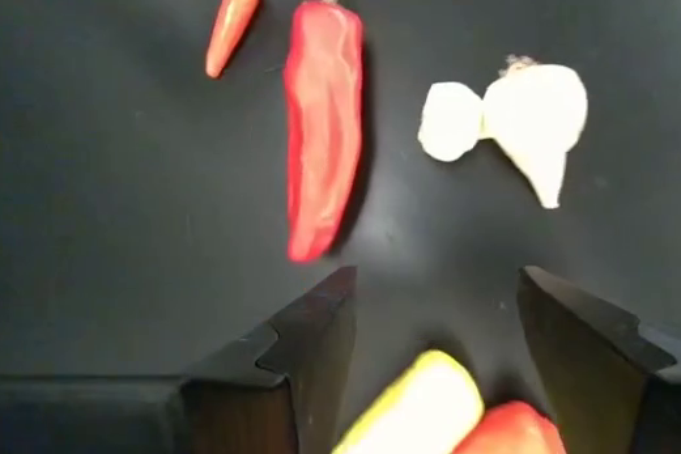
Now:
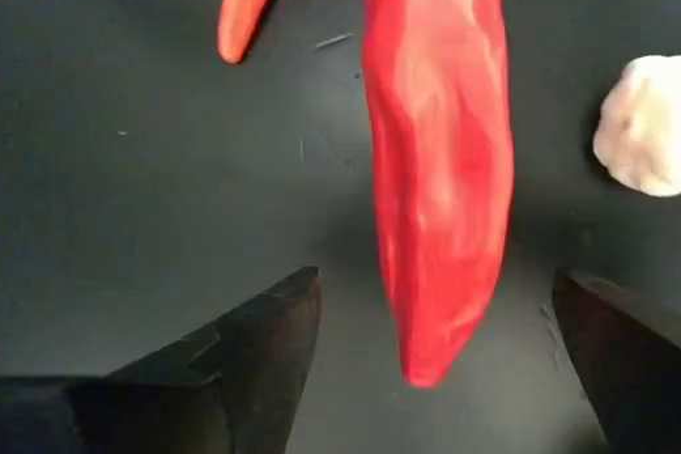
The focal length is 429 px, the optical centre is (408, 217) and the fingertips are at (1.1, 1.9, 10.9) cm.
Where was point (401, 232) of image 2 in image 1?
[297, 172]
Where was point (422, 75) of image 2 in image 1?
[310, 83]
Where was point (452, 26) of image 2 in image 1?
[329, 58]
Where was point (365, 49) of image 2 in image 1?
[284, 68]
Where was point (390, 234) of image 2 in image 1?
[291, 175]
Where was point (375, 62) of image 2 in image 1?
[287, 75]
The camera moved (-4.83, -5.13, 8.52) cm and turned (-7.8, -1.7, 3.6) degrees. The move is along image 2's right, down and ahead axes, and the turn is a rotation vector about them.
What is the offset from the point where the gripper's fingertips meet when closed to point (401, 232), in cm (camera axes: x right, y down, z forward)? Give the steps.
Same point in image 1: (297, 172)
Lens distortion: small
With the camera's turn undone = (297, 172) rotated by (7.8, 1.7, -3.6) degrees = (304, 119)
Parallax in y = 119 - 232 = -113 px
Pixels from centre = 119 - 217 = -98 px
Depth = (focal length * move down - pixels from centre * move ahead) / parallax = (429 * (-5.13) - (-98) * 8.52) / (-113) = (-2200.77 - (-834.96)) / (-113) = -1365.81 / (-113) = 12.1 cm
Right of the camera = (x - centre x) * depth / focal length = (401 - 408) * 12.1 / 429 = -0.2 cm
Down from the camera = (y - centre y) * depth / focal length = (232 - 217) * 12.1 / 429 = 0.4 cm
Offset = (right, down, depth) - fingertips = (-0.2, 0.4, 12.1) - (1.1, 1.9, 10.9) = (-1.3, -1.5, 1.2) cm
Between the fingers? no
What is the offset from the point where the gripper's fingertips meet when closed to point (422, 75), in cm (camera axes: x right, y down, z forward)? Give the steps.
Same point in image 1: (310, 83)
Lens distortion: small
With the camera's turn undone = (310, 83) rotated by (7.8, 1.7, -3.6) degrees = (308, 23)
Parallax in x = 308 - 422 = -114 px
Pixels from centre = 308 - 408 = -100 px
Depth = (focal length * move right - pixels from centre * move ahead) / parallax = (429 * (-4.83) - (-100) * 8.52) / (-114) = (-2072.07 - (-852)) / (-114) = -1220.07 / (-114) = 10.7 cm
Right of the camera = (x - centre x) * depth / focal length = (422 - 408) * 10.7 / 429 = 0.3 cm
Down from the camera = (y - centre y) * depth / focal length = (75 - 217) * 10.7 / 429 = -3.5 cm
Offset = (right, down, depth) - fingertips = (0.3, -3.5, 10.7) - (1.1, 1.9, 10.9) = (-0.8, -5.4, -0.2) cm
Between the fingers? no
